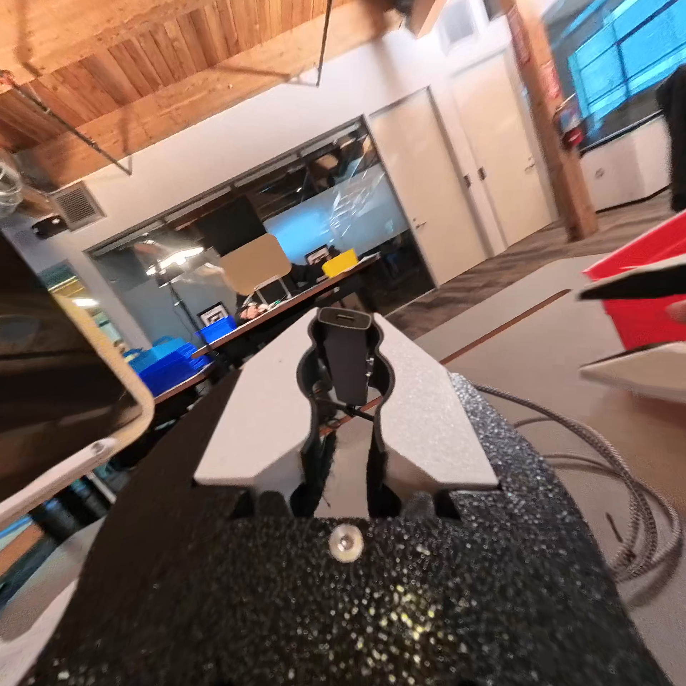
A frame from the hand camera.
the point at (139, 344) distance to camera: 3.50 m.
distance from camera to the point at (65, 441): 0.33 m.
the point at (291, 92) depth (from camera): 3.41 m.
farther target (the point at (671, 436), the point at (630, 337)): The point at (630, 337).
the point at (421, 310) camera range: 3.53 m.
the point at (128, 262) camera distance: 3.50 m.
est. distance the point at (630, 337) to the point at (128, 262): 4.43 m.
distance the point at (421, 310) to the point at (65, 441): 3.48 m.
